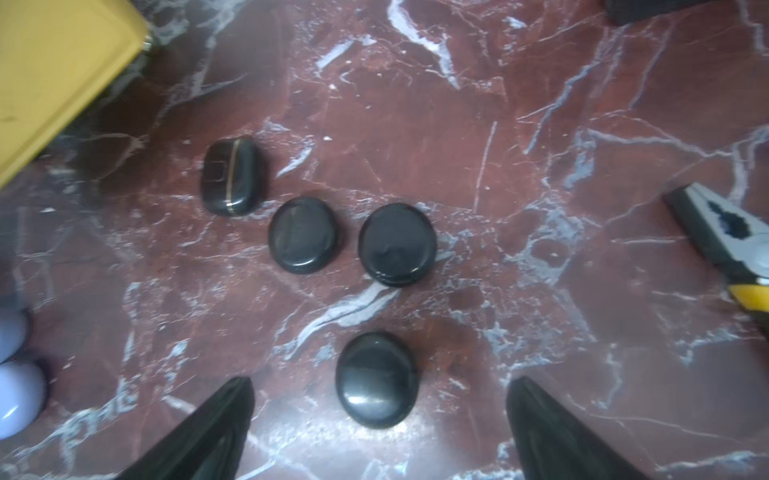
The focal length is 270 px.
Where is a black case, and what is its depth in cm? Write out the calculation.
Position in the image: (233, 179)
Edge pixels: (234, 139), (234, 216)
Apparent size = 216 - 139 = 77 px
Real size ≈ 5.2 cm
Depth = focal length × real size / apparent size = 270 × 5.2 / 77 = 18.2 cm
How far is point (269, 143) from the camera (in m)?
0.212
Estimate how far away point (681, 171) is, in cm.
15.8
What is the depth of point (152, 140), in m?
0.234
